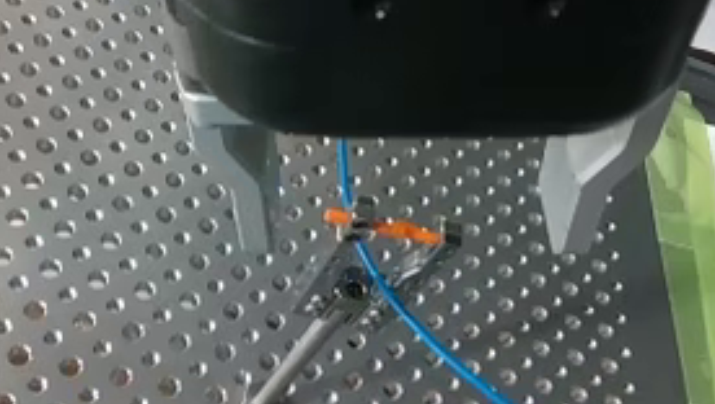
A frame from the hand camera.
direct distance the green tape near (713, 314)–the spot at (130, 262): 32.9 cm
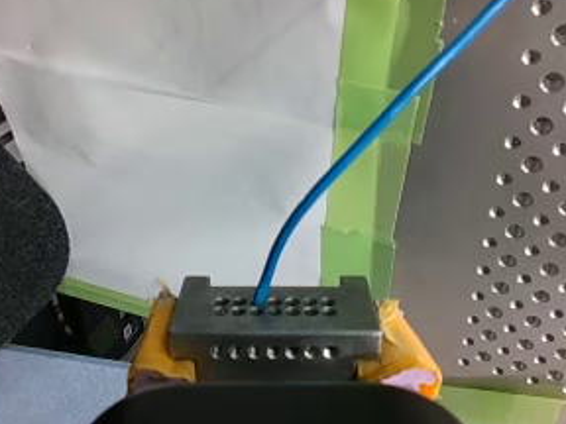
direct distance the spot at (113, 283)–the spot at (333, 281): 19.5 cm
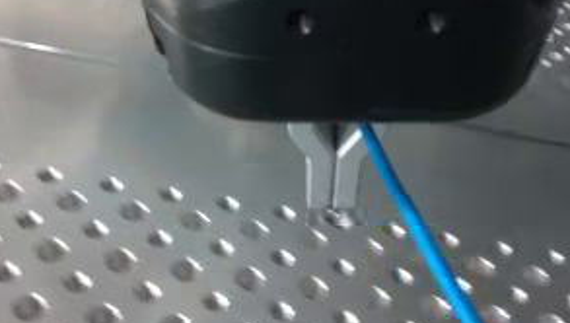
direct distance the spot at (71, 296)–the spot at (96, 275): 1.0 cm
